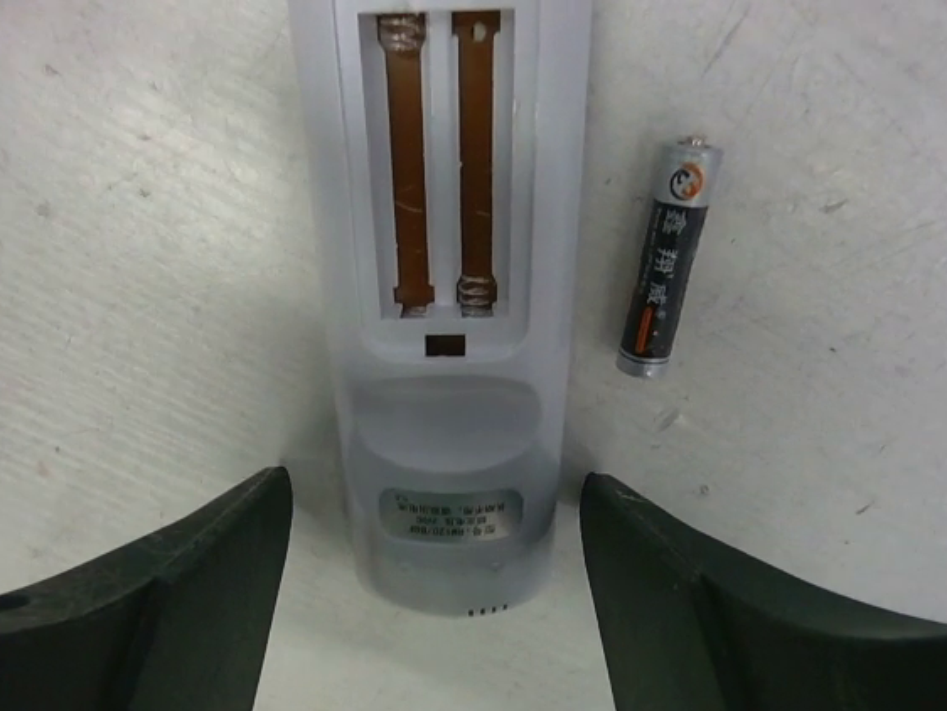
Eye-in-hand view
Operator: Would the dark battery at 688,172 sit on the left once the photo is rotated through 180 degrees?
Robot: yes
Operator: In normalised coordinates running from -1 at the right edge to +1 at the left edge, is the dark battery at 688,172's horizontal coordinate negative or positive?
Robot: negative
